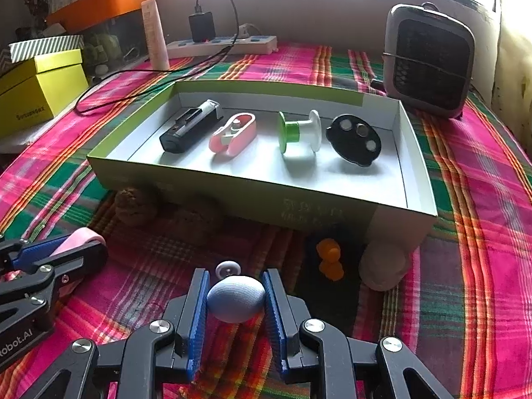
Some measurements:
1. Reading the scene left to right like a line of text, which comes first, the pink clip or the black disc?
the pink clip
2. Suppose something hits the black disc on the side next to the pink clip. Does the black disc move right or left in the image?
right
3. Were both items moved onto the same ray from the camera without changing their distances, which would be the occluded one, the small white button @ (227, 268) or the power strip?
the power strip
4. Hooking the heater and towing it leftward across the picture would take it which way, away from the centre or toward the centre?
toward the centre
5. Suppose the planner flips the frame vertically. Which side, right or left, holds the heater?
right
